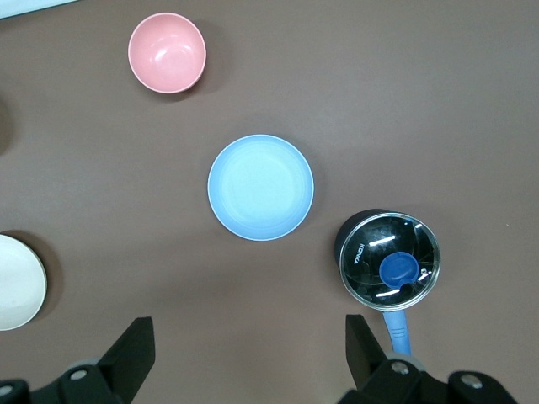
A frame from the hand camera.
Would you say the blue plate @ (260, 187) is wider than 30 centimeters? no
